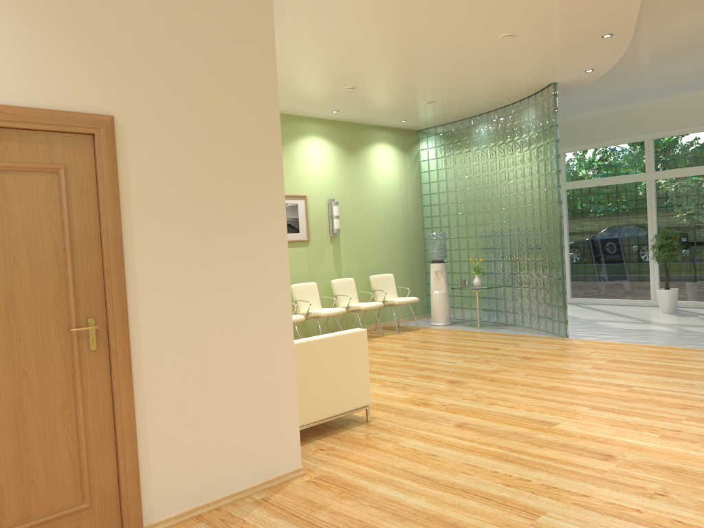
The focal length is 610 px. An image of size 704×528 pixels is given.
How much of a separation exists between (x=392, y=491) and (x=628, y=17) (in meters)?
4.78

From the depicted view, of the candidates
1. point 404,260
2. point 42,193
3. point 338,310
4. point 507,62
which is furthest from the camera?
point 404,260

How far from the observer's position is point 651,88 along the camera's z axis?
30.4 ft

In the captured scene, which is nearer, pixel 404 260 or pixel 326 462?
pixel 326 462

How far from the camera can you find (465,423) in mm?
4638

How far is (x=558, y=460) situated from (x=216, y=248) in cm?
246

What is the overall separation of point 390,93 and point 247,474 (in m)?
5.79

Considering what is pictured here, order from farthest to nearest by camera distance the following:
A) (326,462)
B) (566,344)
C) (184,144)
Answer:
(566,344) > (326,462) > (184,144)

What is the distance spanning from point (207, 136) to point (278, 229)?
0.69 m

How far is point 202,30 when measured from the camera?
337cm

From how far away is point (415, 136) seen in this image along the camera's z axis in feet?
35.6

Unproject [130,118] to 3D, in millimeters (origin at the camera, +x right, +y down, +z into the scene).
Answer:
(-1118, -736, 3085)

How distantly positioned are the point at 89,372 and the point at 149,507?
2.57 feet

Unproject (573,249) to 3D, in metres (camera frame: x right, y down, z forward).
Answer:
(4.26, -0.27, 11.72)

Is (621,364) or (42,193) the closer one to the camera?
(42,193)

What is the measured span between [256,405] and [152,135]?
64.1 inches

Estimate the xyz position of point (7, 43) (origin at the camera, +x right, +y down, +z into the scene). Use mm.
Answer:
(-1530, -978, 2705)

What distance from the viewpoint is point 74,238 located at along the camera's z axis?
114 inches

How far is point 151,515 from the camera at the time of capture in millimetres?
3129

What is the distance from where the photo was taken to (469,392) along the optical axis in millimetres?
5543

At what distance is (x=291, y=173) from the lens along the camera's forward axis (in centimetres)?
894

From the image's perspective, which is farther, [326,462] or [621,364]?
[621,364]

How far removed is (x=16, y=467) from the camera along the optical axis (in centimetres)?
271
